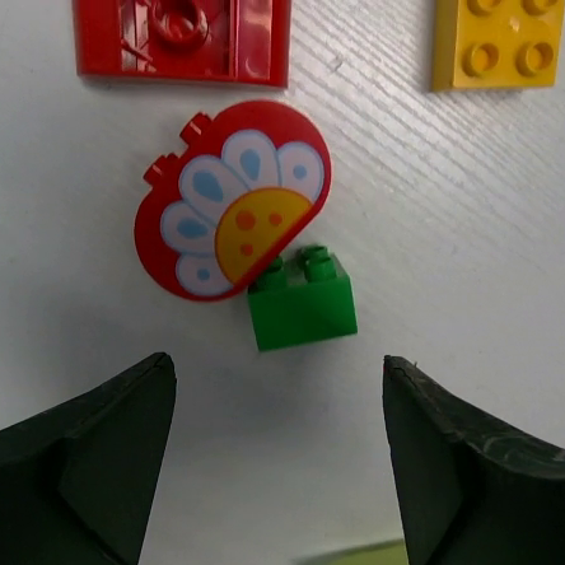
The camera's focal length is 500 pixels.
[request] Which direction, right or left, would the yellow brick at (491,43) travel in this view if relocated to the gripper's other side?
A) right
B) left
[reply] B
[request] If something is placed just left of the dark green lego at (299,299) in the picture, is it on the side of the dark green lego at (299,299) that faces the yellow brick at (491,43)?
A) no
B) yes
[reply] A
